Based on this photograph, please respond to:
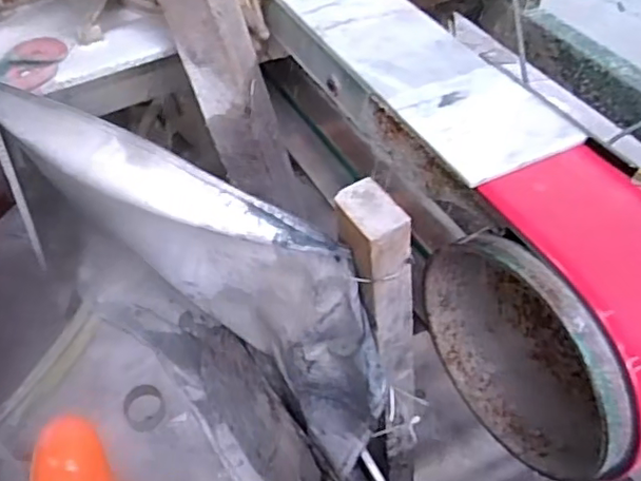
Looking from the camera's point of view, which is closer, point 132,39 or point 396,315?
point 396,315

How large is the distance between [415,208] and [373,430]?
347 mm

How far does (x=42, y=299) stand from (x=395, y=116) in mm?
1099

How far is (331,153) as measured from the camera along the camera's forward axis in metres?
1.08

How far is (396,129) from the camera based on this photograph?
28.19 inches

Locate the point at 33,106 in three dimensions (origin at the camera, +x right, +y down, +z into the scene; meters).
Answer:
(-0.410, -0.191, 0.822)

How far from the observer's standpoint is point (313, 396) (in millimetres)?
925

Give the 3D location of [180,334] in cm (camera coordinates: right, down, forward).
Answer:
(-30.1, 20.0, 129.6)

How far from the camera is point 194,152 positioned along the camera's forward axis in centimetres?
182.4

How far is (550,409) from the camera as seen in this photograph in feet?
2.54

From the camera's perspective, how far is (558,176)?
2.183 ft

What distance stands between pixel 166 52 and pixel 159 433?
29.68 inches

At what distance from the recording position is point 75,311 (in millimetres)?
1366

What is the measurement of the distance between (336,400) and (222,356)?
0.34m

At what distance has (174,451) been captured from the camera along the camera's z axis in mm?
1193

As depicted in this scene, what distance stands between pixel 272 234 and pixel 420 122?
0.21m

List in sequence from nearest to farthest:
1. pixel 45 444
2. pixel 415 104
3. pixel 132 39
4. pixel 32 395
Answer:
pixel 45 444 < pixel 415 104 < pixel 132 39 < pixel 32 395

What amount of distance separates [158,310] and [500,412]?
0.78 meters

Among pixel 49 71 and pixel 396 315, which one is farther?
pixel 49 71

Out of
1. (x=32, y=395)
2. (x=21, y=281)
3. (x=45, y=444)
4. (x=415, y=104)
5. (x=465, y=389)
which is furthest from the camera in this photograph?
(x=21, y=281)

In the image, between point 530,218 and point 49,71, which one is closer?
point 530,218

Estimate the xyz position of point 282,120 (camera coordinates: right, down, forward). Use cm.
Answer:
(-7.6, -22.5, 114.9)

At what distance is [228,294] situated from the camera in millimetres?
1022
